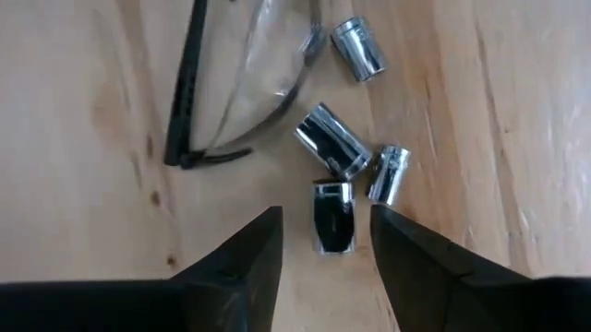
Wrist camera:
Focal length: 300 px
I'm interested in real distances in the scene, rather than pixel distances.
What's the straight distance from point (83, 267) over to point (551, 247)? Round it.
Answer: Approximately 19 cm.
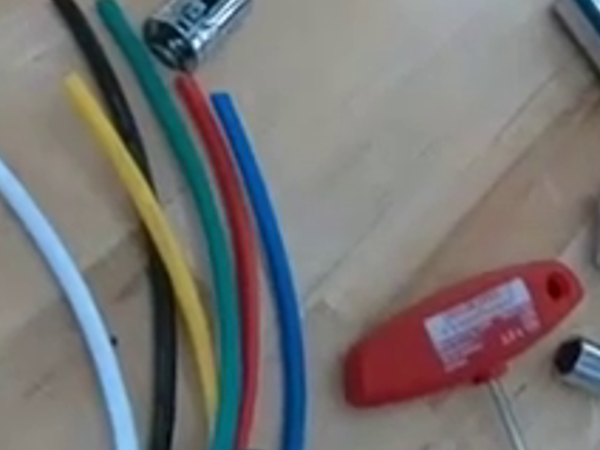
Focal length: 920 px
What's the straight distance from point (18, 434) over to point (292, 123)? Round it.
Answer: Approximately 11 cm.
